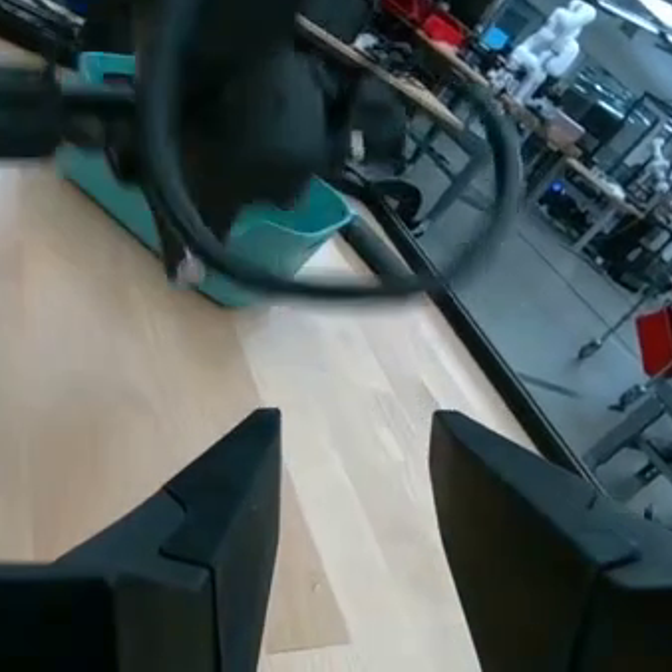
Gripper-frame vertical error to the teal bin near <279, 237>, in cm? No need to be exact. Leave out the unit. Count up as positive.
-4
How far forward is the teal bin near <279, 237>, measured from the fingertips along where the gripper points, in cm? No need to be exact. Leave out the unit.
31
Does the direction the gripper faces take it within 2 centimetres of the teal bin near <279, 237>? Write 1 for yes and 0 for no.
0
